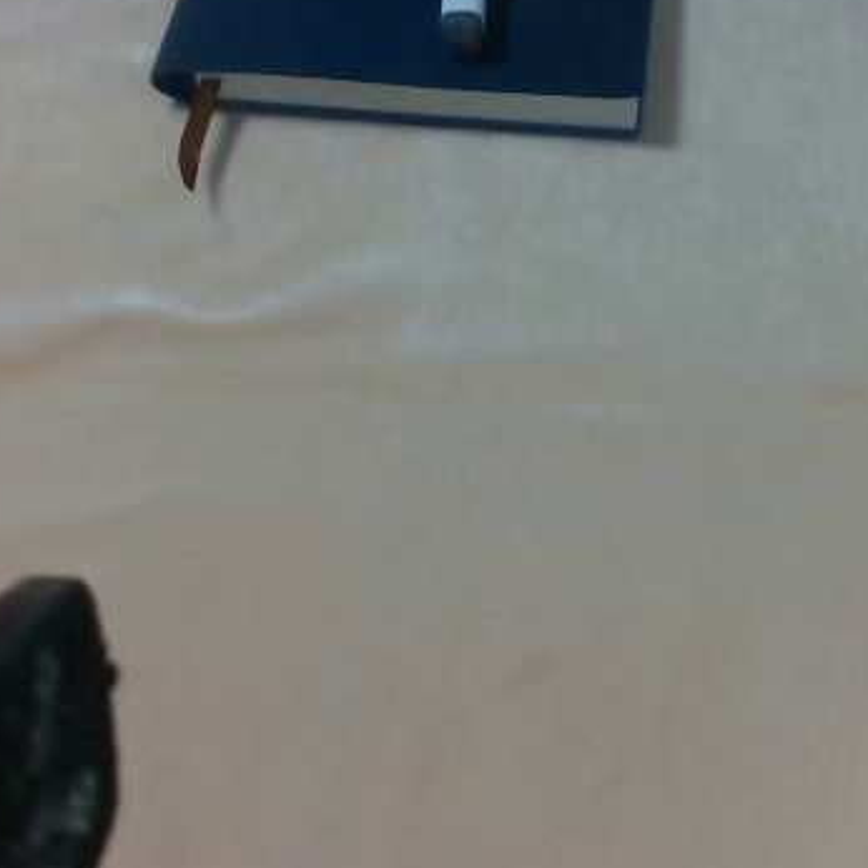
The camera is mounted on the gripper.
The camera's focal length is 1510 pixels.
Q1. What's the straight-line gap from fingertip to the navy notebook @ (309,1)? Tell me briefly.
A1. 419 mm.

